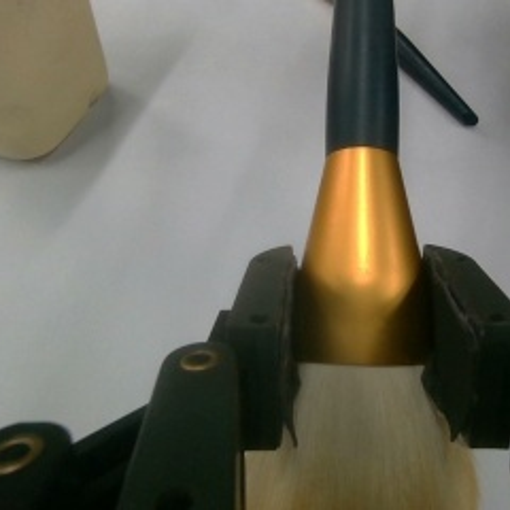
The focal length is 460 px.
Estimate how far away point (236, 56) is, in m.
0.308
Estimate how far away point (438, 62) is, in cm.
33.9
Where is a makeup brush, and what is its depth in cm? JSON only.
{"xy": [375, 460], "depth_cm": 7.4}
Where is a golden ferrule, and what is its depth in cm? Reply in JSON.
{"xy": [360, 326], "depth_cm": 7.9}
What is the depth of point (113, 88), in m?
0.278
